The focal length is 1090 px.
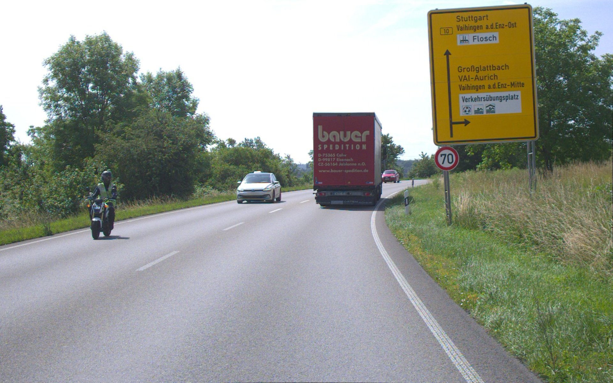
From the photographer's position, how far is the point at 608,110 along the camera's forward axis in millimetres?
58430

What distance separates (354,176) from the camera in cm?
4422

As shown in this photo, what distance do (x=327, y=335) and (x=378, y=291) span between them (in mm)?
3794

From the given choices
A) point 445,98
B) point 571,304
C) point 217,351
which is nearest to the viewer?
point 217,351

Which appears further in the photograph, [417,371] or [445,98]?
[445,98]

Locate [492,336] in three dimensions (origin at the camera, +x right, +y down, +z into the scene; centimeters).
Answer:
(176, 139, 1023)

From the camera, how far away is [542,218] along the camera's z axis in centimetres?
1981

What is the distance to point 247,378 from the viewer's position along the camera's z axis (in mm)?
8123

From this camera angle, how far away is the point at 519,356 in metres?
9.14

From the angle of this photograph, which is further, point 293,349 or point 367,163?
point 367,163

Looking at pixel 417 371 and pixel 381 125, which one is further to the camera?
pixel 381 125

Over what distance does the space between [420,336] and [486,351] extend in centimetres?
91

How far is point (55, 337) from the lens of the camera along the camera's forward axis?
10.1 m

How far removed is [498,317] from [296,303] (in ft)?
8.38

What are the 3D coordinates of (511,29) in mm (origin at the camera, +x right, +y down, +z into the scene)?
(4980, -3780, 26259)

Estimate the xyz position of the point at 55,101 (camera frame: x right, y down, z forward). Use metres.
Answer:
(-15.97, -5.46, 70.09)

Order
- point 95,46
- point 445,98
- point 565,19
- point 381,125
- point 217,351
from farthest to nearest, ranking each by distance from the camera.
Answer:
point 95,46
point 565,19
point 381,125
point 445,98
point 217,351

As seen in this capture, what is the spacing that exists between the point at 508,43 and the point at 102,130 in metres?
44.1

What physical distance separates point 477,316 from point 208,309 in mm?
2935

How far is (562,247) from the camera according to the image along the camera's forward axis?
1717 centimetres

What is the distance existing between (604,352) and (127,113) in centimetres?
6106

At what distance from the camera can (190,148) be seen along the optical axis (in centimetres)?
5999

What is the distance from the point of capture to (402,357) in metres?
9.21
